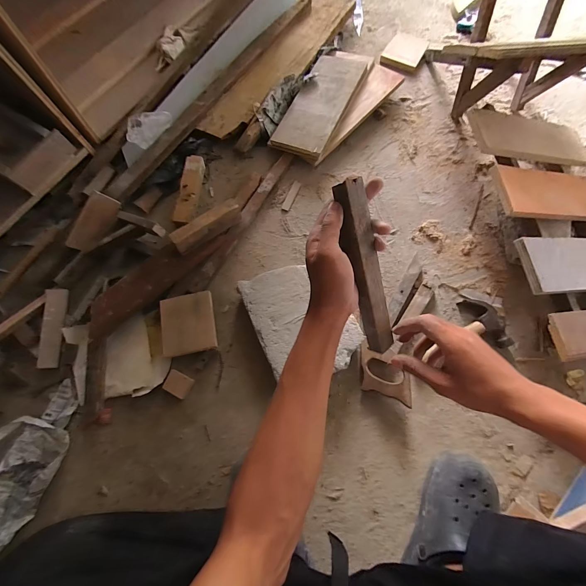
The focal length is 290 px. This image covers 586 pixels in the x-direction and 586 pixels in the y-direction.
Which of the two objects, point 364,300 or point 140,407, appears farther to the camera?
point 140,407

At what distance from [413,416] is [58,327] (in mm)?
793

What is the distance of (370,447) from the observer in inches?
22.54

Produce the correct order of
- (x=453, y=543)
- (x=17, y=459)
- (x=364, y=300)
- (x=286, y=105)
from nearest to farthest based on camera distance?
(x=364, y=300), (x=453, y=543), (x=17, y=459), (x=286, y=105)

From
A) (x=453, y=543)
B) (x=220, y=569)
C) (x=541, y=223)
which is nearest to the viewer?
(x=220, y=569)

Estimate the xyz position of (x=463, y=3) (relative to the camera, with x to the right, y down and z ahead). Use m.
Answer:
(0.553, -0.941, 0.928)

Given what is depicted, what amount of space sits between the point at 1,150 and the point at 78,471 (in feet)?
2.55

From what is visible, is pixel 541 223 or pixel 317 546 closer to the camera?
pixel 317 546

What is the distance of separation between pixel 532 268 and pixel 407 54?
77.0cm

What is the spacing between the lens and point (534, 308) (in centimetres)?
64.9

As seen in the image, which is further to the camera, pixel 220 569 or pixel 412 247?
pixel 412 247

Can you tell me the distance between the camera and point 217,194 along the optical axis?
0.77 meters

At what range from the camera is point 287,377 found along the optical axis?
0.982 feet

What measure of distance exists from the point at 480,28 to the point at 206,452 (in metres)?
1.15

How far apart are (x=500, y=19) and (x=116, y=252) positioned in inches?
54.44

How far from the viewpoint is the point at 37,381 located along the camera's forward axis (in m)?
0.61

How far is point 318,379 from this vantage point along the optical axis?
11.80 inches

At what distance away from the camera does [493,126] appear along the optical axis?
62.8 cm

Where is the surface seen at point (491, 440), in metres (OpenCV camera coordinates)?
(0.404, 0.300, 0.581)

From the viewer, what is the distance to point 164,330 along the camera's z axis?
0.61m

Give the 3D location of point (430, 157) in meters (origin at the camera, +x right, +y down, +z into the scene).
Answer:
(0.377, -0.372, 0.783)

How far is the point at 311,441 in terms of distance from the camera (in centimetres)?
29.0

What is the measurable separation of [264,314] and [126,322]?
0.987 ft
